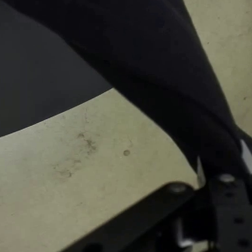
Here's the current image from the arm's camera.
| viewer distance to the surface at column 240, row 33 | 190.4 centimetres |
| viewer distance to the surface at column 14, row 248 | 175.6 centimetres |
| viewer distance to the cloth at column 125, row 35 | 12.3 centimetres |
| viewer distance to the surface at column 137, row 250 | 9.7 centimetres |
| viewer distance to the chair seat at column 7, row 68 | 96.7 centimetres |
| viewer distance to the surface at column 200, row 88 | 12.5 centimetres |
